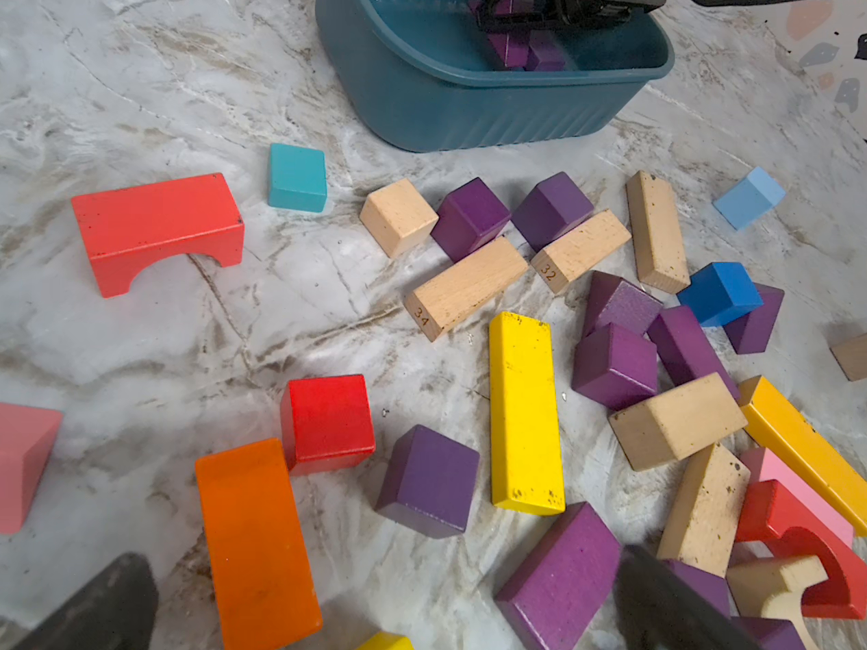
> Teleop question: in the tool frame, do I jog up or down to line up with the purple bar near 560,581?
down
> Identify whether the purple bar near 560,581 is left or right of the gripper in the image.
right
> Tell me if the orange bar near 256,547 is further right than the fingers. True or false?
false
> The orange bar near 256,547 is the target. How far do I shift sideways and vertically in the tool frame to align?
left: 1.6 inches and down: 1.7 inches
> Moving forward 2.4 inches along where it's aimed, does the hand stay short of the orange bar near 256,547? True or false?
false
